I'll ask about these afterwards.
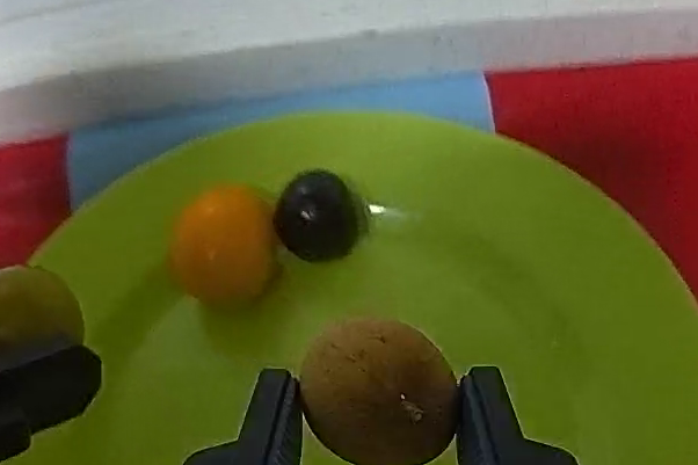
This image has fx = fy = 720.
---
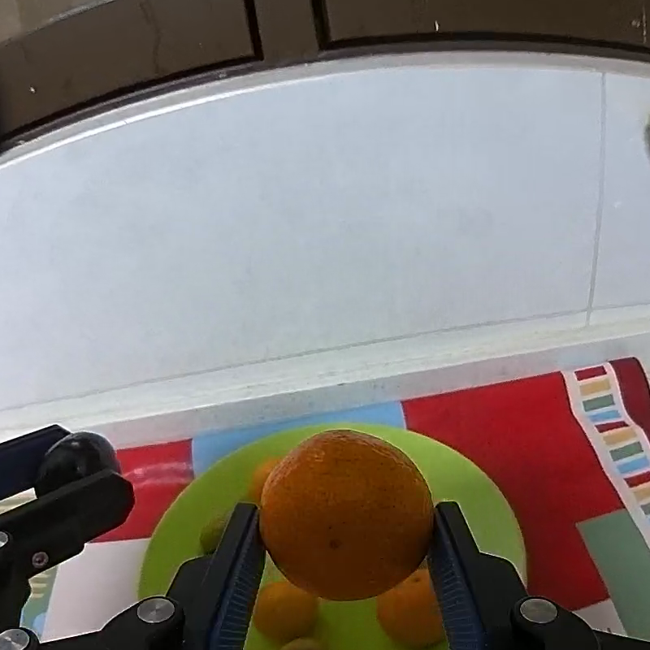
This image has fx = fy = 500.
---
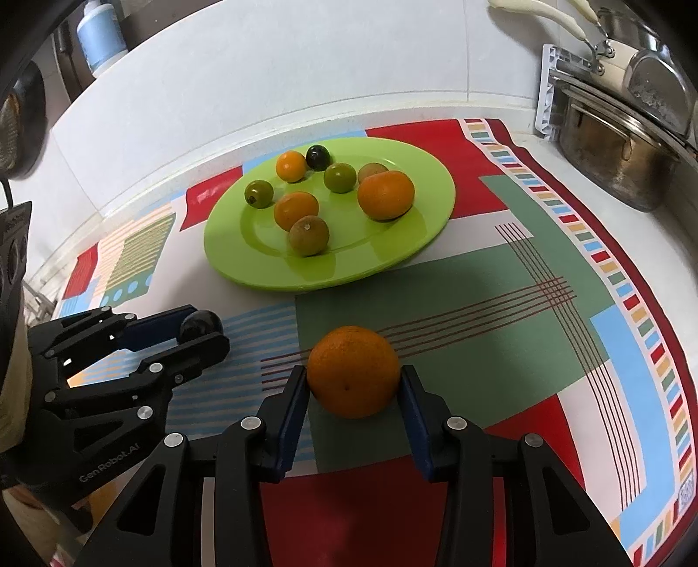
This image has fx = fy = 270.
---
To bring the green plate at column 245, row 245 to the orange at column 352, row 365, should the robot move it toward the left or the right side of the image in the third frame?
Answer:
right
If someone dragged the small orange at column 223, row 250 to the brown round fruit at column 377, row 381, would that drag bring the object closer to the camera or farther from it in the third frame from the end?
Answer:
closer
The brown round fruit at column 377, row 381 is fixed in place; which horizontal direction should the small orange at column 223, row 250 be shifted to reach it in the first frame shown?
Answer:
right
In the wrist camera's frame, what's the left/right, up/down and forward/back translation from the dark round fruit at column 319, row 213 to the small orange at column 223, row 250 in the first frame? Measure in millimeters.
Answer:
left 28mm, then down 11mm, then back 7mm
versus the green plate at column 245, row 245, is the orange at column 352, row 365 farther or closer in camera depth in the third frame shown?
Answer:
closer
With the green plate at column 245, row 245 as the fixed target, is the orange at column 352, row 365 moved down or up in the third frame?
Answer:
up
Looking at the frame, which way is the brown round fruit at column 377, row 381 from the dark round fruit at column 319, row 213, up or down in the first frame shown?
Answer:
down
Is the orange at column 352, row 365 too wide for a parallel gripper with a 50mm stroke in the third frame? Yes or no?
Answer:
no
